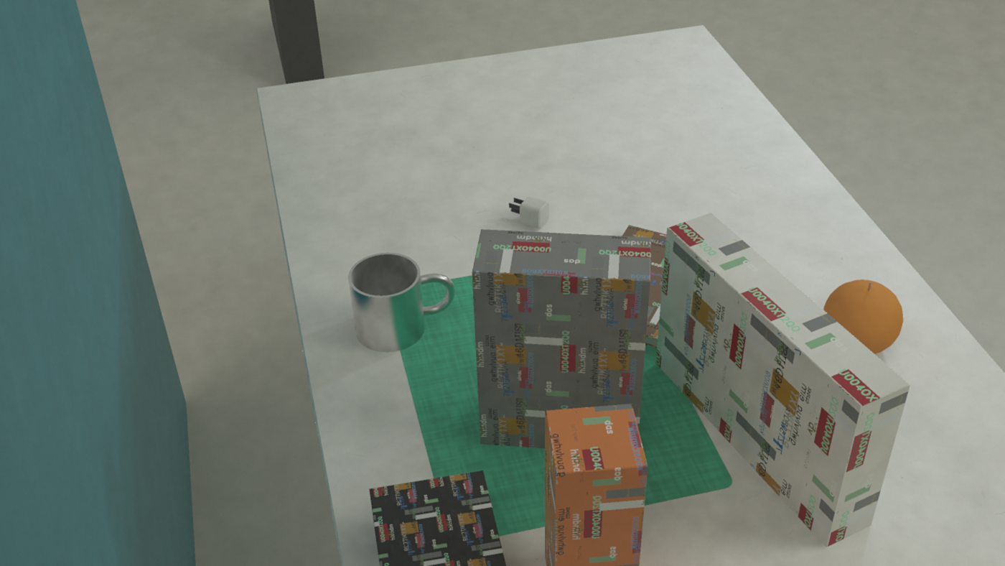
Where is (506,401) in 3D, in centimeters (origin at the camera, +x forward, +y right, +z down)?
(110.6, 0.4, 11.4)

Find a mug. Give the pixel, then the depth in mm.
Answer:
(395, 312), 1224 mm

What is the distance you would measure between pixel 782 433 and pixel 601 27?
7.508 ft

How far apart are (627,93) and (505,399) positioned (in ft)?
2.352

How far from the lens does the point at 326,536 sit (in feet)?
6.007

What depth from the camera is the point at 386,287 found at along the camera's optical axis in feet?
4.251

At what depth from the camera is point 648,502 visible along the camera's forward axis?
1.087 meters

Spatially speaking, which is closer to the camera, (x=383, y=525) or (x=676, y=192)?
(x=383, y=525)

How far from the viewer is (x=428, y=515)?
1.015m

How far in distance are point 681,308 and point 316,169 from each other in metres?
0.611

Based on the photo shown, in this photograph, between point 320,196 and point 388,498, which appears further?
point 320,196

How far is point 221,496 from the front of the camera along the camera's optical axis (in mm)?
1900

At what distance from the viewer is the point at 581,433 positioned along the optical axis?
0.904 metres

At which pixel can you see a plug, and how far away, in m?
(531,211), 1.412 m

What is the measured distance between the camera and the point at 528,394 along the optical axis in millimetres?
1097

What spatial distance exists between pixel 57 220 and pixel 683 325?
25.27 inches

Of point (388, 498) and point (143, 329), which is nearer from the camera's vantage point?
point (388, 498)

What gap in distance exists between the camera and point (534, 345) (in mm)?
1057

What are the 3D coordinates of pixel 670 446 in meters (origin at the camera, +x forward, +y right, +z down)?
(1.141, 0.166, 0.162)
